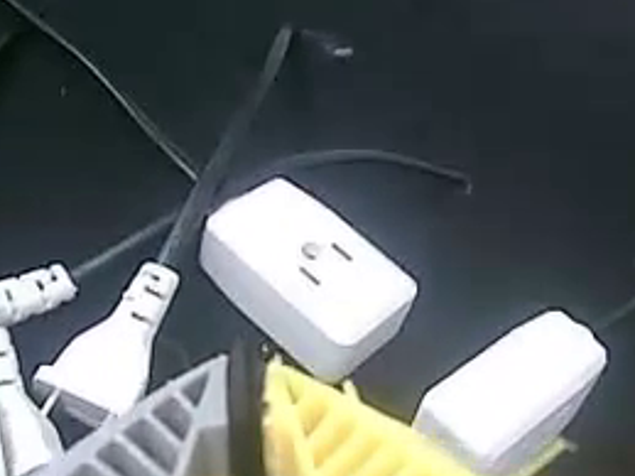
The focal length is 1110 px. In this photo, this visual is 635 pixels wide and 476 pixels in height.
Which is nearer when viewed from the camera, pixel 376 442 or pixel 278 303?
pixel 376 442

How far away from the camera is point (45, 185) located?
0.922 feet

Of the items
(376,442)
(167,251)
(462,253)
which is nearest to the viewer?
(376,442)

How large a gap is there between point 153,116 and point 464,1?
12.8cm

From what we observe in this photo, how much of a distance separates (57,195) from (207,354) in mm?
58

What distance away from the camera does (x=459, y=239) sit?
305mm

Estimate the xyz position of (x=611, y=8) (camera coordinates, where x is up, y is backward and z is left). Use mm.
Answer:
(83, -397, -106)

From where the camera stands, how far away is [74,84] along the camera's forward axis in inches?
12.04

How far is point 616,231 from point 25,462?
0.606 feet

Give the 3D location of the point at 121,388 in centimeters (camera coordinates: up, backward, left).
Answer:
(-3.1, -23.6, 4.1)

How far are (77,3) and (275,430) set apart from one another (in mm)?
244

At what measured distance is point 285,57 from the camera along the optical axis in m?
0.335

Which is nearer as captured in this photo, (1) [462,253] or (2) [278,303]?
(2) [278,303]

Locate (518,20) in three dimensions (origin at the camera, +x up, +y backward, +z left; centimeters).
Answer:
(7.4, -37.8, -6.9)

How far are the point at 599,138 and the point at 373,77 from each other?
0.075m

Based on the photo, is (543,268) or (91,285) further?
(543,268)

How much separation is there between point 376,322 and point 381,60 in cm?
11.6

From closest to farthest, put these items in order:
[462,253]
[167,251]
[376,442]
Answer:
[376,442]
[167,251]
[462,253]

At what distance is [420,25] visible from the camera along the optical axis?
0.362m

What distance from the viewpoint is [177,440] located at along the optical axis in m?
0.108

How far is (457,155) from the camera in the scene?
0.327m

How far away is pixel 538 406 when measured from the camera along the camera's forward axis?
242mm

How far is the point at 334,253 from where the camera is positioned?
26.7 cm
